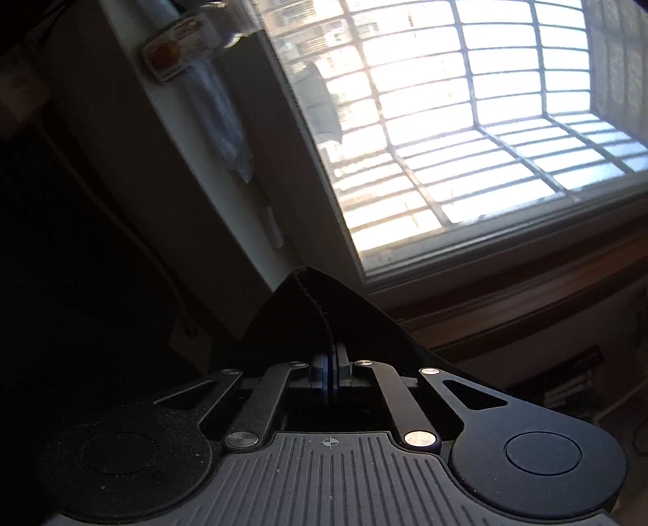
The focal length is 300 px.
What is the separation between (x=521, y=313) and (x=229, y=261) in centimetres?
46.8

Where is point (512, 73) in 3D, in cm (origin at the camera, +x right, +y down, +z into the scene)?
(32.3, -36.4, 37.2)

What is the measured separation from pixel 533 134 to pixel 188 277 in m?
0.621

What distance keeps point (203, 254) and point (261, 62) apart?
22.1 centimetres

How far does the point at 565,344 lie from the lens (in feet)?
1.967

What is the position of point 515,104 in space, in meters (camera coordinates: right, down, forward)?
(0.336, -0.313, 0.407)

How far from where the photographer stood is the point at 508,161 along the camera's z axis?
1.543ft

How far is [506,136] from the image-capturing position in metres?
0.441

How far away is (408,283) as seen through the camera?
496 mm

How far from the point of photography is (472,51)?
0.361 m

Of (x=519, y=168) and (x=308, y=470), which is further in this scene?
(x=519, y=168)

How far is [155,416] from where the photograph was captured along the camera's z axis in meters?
0.061

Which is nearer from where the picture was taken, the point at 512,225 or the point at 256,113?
the point at 256,113

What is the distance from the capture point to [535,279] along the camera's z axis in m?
0.471

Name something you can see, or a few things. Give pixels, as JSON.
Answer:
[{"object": "black garment", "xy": [320, 320]}]

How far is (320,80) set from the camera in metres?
0.406

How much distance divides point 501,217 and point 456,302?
0.176 metres
